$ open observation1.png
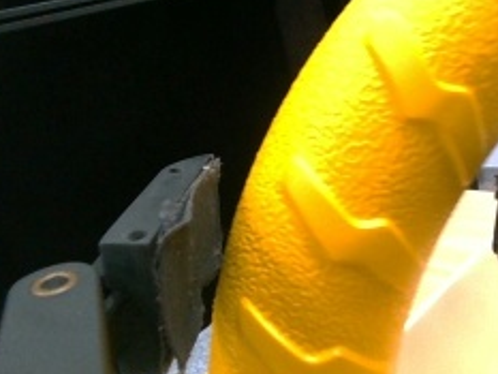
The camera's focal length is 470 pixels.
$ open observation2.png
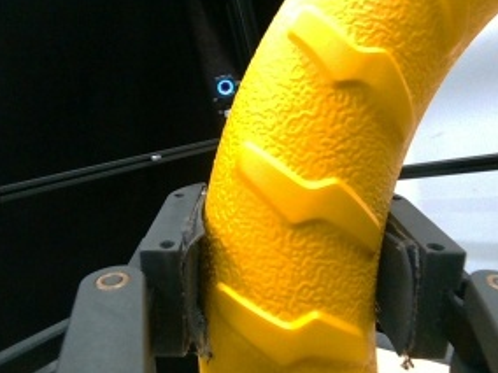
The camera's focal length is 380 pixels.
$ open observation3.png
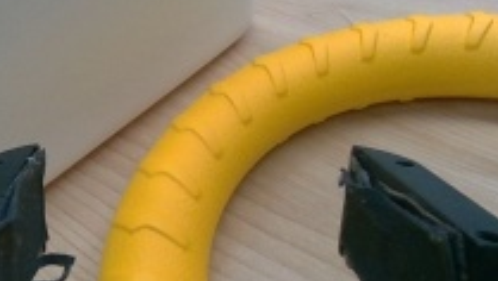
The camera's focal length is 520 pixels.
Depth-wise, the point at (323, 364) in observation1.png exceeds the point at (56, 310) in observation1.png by 22 mm.
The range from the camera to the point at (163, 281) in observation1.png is 75 mm.
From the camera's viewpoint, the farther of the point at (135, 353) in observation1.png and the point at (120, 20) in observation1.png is the point at (120, 20) in observation1.png.
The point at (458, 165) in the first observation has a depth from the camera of 79 mm.
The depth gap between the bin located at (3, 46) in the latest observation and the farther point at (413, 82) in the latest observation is 75 mm.
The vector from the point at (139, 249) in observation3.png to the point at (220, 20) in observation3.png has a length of 164 mm.
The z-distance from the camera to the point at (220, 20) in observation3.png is 299 mm.
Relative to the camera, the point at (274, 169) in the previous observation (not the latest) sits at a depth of 74 mm.
